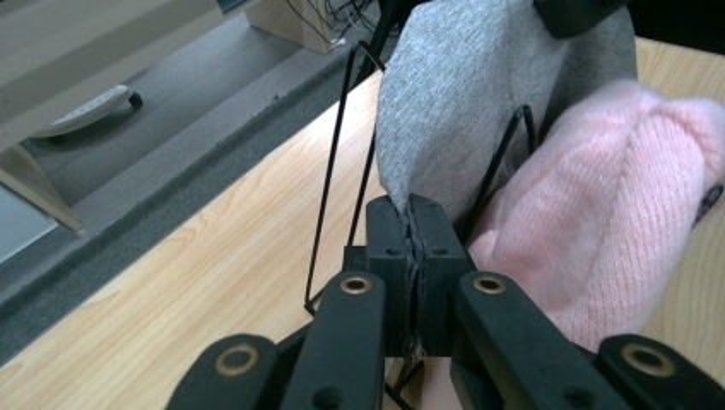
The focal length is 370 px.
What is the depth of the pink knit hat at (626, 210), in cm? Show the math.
True size ≈ 5.7 cm
Opposite edges: (534, 154), (684, 246)
Size in pixels = sqrt((684 - 534)^2 + (246 - 154)^2) = 176 px
Depth = focal length * true size / size in pixels = 370 * 5.7 / 176 = 12.0 cm
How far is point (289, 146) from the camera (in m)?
0.411
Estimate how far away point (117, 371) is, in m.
0.285
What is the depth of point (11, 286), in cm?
108.7
